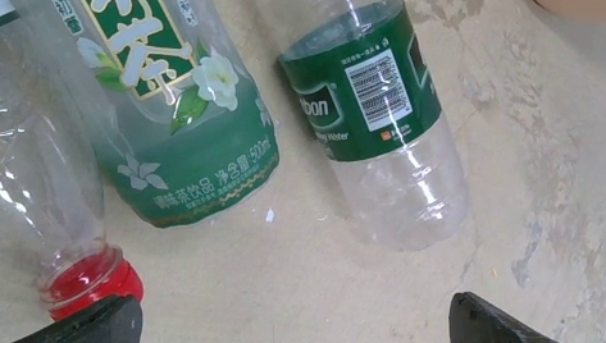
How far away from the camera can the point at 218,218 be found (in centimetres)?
26.7

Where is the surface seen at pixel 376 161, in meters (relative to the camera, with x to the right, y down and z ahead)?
(0.035, -0.004, 0.263)

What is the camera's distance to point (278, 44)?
0.863 ft

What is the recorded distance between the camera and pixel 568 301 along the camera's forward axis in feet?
1.717

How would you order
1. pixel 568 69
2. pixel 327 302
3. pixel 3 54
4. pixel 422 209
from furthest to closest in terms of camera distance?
pixel 568 69 → pixel 327 302 → pixel 422 209 → pixel 3 54

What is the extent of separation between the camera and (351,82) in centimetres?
24.6

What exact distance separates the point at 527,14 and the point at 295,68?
0.250m

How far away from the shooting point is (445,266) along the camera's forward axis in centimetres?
38.8

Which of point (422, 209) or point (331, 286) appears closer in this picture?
point (422, 209)

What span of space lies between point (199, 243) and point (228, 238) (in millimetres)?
16

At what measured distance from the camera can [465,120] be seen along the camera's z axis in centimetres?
38.7

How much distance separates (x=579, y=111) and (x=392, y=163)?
316 mm

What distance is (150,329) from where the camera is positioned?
0.818 ft

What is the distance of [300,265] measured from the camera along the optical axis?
0.994ft

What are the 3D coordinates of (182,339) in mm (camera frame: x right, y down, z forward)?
(-57, 81, 260)

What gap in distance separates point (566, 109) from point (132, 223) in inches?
15.52

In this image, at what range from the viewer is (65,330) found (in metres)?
0.109

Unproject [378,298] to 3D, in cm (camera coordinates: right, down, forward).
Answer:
(4.8, 8.2, 34.6)

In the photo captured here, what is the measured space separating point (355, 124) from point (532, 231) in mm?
281

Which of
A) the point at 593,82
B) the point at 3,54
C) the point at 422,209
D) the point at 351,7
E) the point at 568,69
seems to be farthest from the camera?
the point at 593,82

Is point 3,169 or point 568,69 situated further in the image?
point 568,69

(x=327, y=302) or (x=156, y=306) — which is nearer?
(x=156, y=306)

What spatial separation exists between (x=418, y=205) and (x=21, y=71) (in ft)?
0.612
